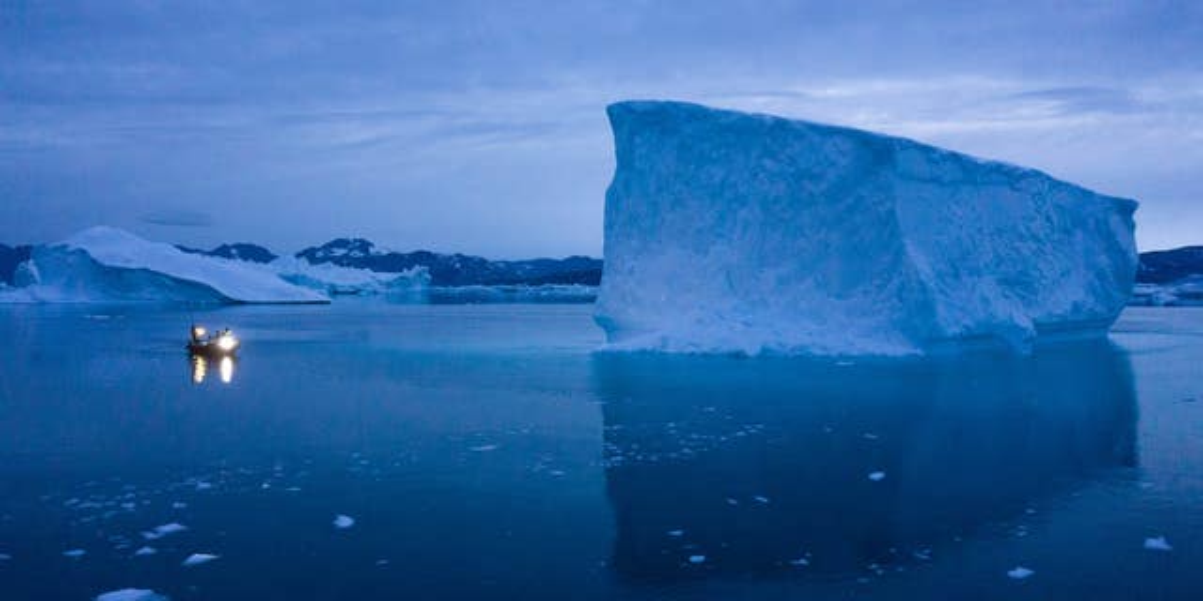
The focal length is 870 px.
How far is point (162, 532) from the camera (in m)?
5.738
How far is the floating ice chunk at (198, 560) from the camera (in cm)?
518.8
